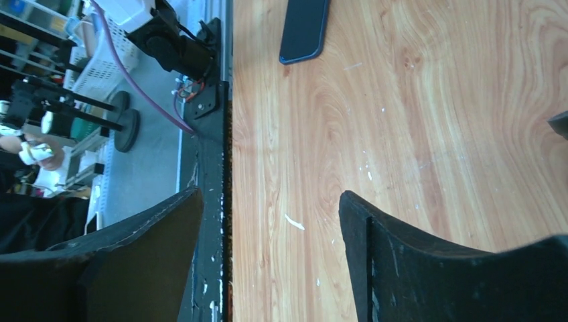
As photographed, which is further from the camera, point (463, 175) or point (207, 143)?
point (207, 143)

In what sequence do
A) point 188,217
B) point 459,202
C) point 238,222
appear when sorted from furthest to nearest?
point 238,222 > point 459,202 > point 188,217

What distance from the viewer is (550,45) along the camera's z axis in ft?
0.729

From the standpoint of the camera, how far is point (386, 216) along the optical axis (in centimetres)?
10.2

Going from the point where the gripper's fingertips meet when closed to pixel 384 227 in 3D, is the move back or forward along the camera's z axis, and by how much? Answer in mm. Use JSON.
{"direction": "back", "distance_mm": 58}

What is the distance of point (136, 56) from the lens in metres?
0.790

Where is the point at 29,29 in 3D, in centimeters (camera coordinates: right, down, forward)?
(-313.3, -160.8, 354.5)

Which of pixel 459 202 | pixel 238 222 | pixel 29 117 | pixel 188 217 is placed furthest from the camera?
pixel 29 117

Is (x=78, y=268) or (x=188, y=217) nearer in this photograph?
(x=78, y=268)

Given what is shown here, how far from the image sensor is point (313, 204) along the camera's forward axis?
0.331 metres

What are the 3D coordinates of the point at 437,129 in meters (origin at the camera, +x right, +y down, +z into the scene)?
(0.143, -0.028, 0.262)

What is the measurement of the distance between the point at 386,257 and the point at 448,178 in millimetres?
201

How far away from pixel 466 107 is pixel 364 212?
206mm

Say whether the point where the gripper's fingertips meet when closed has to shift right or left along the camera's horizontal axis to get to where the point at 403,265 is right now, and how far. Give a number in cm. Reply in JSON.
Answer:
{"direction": "right", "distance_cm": 3.7}

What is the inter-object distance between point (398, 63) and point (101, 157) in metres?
0.841

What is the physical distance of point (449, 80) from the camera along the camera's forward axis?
264 mm

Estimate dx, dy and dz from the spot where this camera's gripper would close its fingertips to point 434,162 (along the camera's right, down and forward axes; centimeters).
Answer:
(14.4, -1.6, 10.8)

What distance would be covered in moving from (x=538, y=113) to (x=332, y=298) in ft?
0.791

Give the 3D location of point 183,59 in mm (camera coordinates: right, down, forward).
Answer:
(-162, -166, 474)

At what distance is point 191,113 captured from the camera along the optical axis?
539 mm

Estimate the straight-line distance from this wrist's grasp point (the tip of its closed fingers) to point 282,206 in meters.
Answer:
0.215

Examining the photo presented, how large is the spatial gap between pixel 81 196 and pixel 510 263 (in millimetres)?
1286

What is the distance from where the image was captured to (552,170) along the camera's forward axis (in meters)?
0.206

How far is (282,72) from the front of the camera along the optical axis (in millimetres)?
413

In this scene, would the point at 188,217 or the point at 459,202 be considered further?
the point at 459,202

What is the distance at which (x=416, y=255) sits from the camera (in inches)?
2.58

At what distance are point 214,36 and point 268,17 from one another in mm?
132
